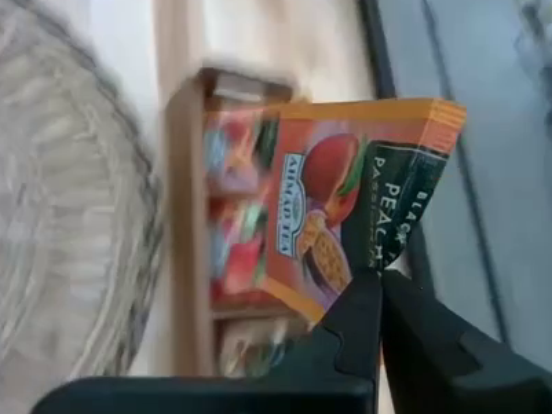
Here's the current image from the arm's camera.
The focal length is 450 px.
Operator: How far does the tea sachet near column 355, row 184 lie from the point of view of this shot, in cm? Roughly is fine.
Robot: About 12 cm.
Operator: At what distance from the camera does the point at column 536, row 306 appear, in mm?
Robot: 1837 mm, roughly.
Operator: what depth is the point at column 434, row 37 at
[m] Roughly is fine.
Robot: Its depth is about 1.99 m.
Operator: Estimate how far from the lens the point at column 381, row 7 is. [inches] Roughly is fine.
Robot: Close to 19 in.
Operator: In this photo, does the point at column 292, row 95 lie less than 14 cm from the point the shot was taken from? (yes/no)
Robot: No
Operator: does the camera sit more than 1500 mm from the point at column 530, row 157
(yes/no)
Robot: Yes
